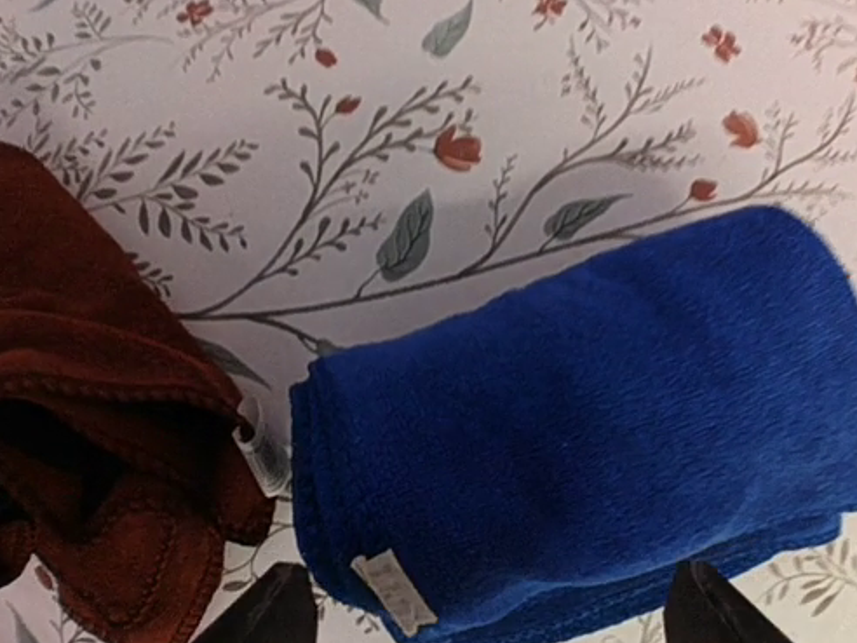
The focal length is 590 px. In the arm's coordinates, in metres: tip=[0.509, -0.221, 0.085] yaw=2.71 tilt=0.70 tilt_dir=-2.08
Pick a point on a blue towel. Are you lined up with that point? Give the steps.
Blue towel: at (516, 464)
Going straight down, the gripper lands at: (485, 573)
Offset right in the image ~ 0.006 m
Offset up in the image ~ 0.023 m
Image right, in the arm's axes = (cos(yaw), sin(yaw)) = (cos(2.71), sin(2.71)) = (-0.908, 0.418)
Image up, in the arm's axes = (-sin(yaw), cos(yaw)) = (-0.418, -0.908)
Move = offset right * image right + offset up * image up = 0.006 * (-0.908, 0.418) + 0.023 * (-0.418, -0.908) = (-0.015, -0.018) m
Target = tip + move = (0.509, -0.221) + (-0.015, -0.018) = (0.494, -0.239) m
Distance to move = sqrt((-0.015)**2 + (-0.018)**2) = 0.023 m
Lined up (within 0.02 m)? 0.023 >= 0.02, so no
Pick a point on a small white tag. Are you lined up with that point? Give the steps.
Small white tag: at (380, 572)
Going straight down, the gripper lands at: (485, 573)
Offset right in the image ~ -0.022 m
Offset up in the image ~ 0.000 m
Image right, in the arm's axes = (cos(yaw), sin(yaw)) = (cos(2.71), sin(2.71)) = (-0.908, 0.418)
Image up, in the arm's axes = (-sin(yaw), cos(yaw)) = (-0.418, -0.908)
Move = offset right * image right + offset up * image up = -0.022 * (-0.908, 0.418) + 0.000 * (-0.418, -0.908) = (0.020, -0.009) m
Target = tip + move = (0.509, -0.221) + (0.020, -0.009) = (0.529, -0.230) m
Distance to move = sqrt(0.020**2 + (-0.009)**2) = 0.022 m
Lined up (within 0.02 m)? 0.022 >= 0.02, so no
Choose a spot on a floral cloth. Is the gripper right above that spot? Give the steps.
Floral cloth: at (349, 110)
Going straight down, the gripper lands at: (485, 573)
Offset right in the image ~ -0.045 m
Offset up in the image ~ 0.137 m
Image right, in the arm's axes = (cos(yaw), sin(yaw)) = (cos(2.71), sin(2.71)) = (-0.908, 0.418)
Image up, in the arm's axes = (-sin(yaw), cos(yaw)) = (-0.418, -0.908)
Move = offset right * image right + offset up * image up = -0.045 * (-0.908, 0.418) + 0.137 * (-0.418, -0.908) = (-0.016, -0.143) m
Target = tip + move = (0.509, -0.221) + (-0.016, -0.143) = (0.493, -0.364) m
Distance to move = sqrt((-0.016)**2 + (-0.143)**2) = 0.144 m
Lined up (within 0.02 m)? 0.144 >= 0.02, so no
